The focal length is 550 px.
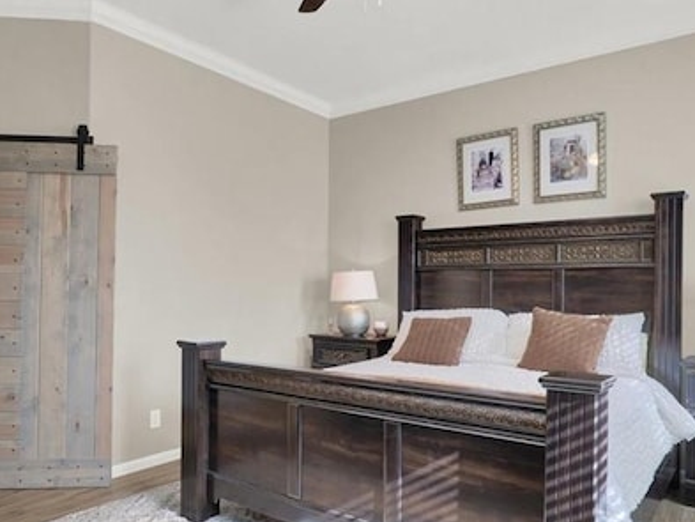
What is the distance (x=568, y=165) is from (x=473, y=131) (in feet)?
2.67

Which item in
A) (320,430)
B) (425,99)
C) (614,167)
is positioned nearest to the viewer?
(320,430)

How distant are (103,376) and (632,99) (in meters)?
3.92

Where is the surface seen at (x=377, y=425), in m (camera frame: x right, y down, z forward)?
(0.12, 0.67, 2.21)

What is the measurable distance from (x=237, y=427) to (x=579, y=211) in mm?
2822

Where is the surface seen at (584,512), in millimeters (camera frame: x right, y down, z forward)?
(714, 762, 1652)

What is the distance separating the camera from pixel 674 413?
287 centimetres

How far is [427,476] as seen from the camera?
6.80 ft

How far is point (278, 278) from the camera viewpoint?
190 inches

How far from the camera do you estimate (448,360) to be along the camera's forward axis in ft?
11.6

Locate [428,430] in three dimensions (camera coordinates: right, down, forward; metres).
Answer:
(0.31, 0.65, 2.08)

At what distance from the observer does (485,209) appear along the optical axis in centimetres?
441

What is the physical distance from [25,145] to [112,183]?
55cm

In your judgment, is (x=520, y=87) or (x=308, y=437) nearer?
(x=308, y=437)

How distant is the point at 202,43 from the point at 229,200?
1160 millimetres

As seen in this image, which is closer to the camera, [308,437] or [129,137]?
[308,437]

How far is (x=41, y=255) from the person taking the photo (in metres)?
3.30

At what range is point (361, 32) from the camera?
3923mm

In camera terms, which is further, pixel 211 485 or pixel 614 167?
pixel 614 167

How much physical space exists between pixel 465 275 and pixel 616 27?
76.5 inches

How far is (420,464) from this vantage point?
2095 mm

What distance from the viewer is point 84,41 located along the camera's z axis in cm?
348

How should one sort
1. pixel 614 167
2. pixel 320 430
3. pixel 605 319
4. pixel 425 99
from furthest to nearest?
1. pixel 425 99
2. pixel 614 167
3. pixel 605 319
4. pixel 320 430
